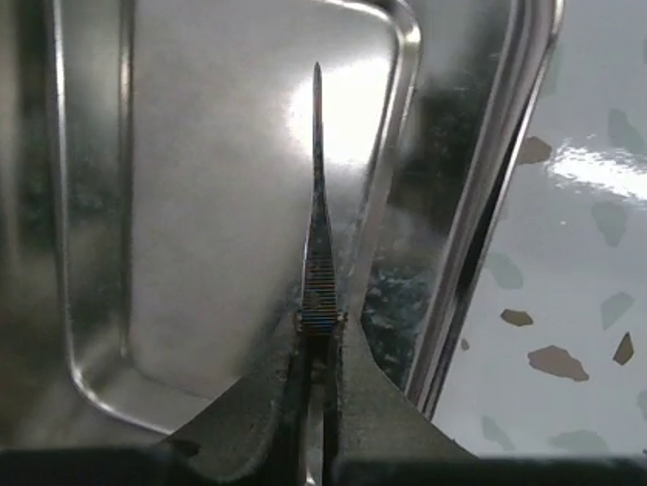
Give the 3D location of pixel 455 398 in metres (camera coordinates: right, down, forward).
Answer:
(0.049, 0.057, 0.221)

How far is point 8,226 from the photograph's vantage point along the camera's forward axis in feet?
0.698

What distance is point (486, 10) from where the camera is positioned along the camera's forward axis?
0.522 feet

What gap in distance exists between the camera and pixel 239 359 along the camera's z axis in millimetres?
243

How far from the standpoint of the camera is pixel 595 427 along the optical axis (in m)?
0.209

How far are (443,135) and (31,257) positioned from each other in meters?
0.154

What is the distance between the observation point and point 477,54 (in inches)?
6.50

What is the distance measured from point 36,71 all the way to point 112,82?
0.025 m

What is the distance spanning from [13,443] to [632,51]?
0.840 feet

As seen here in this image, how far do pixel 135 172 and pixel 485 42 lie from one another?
12.8cm

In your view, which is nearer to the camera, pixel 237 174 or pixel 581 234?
pixel 581 234

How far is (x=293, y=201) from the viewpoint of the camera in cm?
20.3

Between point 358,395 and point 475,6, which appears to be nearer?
point 358,395

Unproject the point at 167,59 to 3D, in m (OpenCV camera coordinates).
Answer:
(-0.050, -0.059, 0.194)

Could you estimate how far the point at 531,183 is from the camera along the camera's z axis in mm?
177

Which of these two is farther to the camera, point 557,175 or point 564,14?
point 557,175

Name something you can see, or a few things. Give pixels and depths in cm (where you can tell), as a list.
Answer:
- tray (536, 13): 15.5 cm
- thin pointed metal instrument (318, 214)

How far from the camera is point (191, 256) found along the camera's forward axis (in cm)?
22.7
